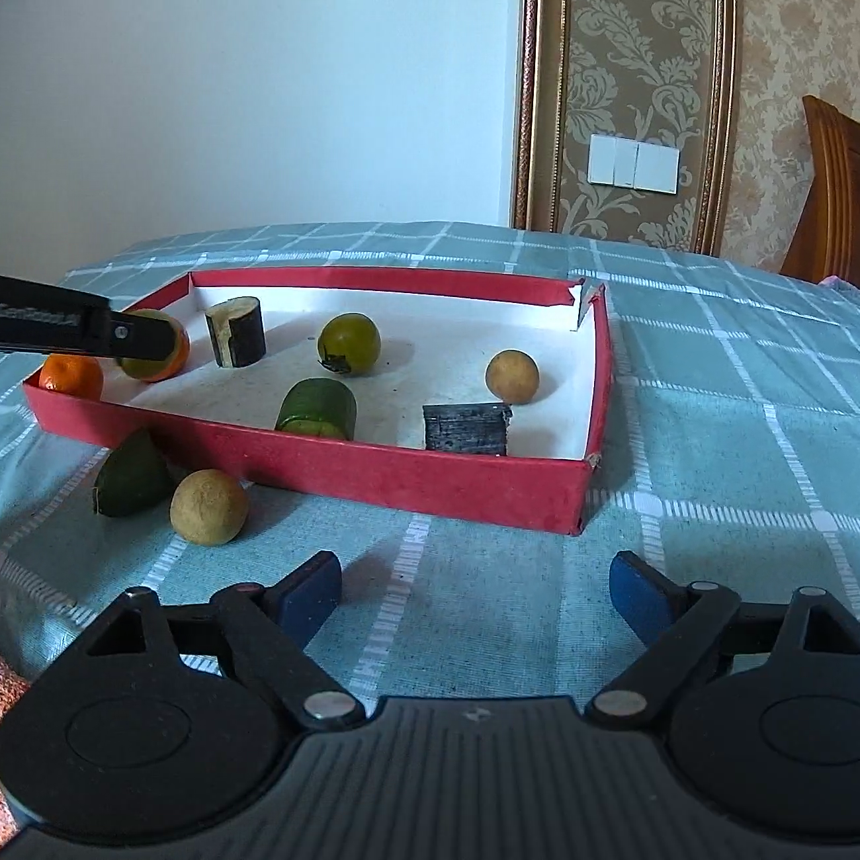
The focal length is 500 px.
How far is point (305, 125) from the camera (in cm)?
70.6
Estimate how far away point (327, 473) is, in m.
0.175
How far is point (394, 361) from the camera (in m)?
0.278
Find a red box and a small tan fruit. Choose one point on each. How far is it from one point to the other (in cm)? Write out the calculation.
Red box: at (505, 491), depth ≈ 16.6 cm
Small tan fruit: at (512, 378), depth ≈ 23.1 cm
Gap in the image plane ≈ 4.7 cm
Depth gap = 23.1 − 16.6 = 6.5 cm
Straight-line distance = √(gap in the image plane² + depth gap²) = √(4.7² + 6.5²) = 8.0 cm
